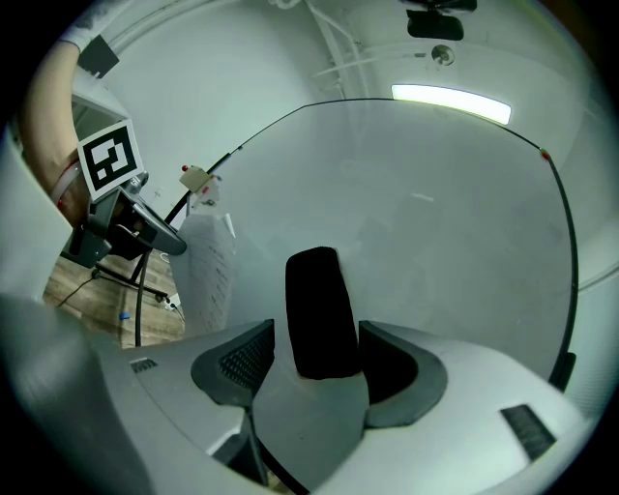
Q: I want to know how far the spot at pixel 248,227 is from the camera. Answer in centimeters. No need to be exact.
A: 25
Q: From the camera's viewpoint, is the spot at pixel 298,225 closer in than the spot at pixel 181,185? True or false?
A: true
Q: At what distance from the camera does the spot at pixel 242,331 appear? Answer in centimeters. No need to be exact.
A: 8
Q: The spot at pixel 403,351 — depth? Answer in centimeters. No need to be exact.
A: 5
